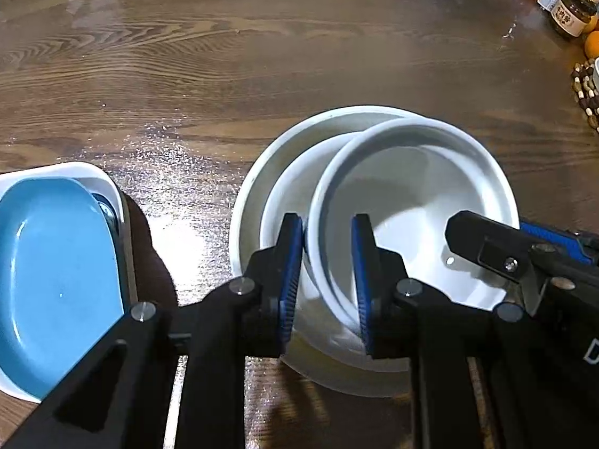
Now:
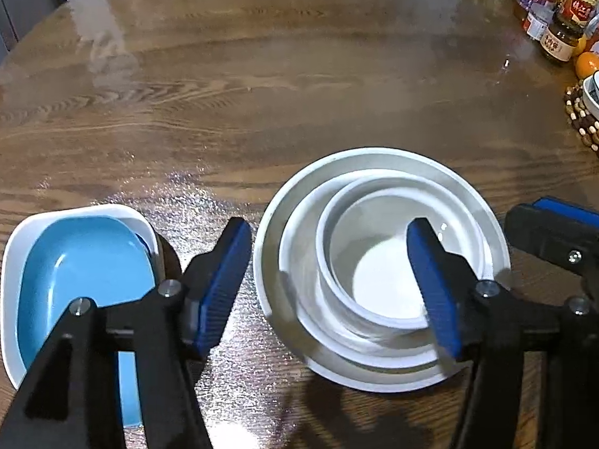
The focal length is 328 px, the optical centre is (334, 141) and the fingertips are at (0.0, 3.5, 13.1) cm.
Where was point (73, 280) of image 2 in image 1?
[35, 249]
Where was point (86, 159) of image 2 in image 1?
[57, 109]
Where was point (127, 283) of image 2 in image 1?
[89, 253]
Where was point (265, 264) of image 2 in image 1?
[244, 232]
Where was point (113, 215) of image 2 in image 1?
[74, 175]
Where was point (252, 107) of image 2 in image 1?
[240, 52]
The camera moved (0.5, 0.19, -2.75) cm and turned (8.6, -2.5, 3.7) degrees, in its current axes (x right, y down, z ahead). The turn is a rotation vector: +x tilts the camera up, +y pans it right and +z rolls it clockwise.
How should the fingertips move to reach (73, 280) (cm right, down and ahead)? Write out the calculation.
Same point in image 1: (35, 249)
Lens distortion: too large to triangulate
Estimated depth ≈ 16.5 cm
Right of the camera ≈ -19.0 cm
Down from the camera ≈ 10.1 cm
From the fingertips = (right, down, depth) - fingertips = (-19.0, 10.1, 16.5) - (0.0, 3.5, 13.1) = (-19.0, 6.6, 3.4) cm
Between the fingers? no
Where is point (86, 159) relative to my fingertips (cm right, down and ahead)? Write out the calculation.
Same point in image 1: (57, 109)
Lens distortion: too large to triangulate
Estimated depth ≈ 24.0 cm
Right of the camera ≈ -22.9 cm
Down from the camera ≈ 1.6 cm
From the fingertips = (right, down, depth) - fingertips = (-22.9, 1.6, 24.0) - (0.0, 3.5, 13.1) = (-22.9, -1.9, 10.9) cm
Between the fingers? no
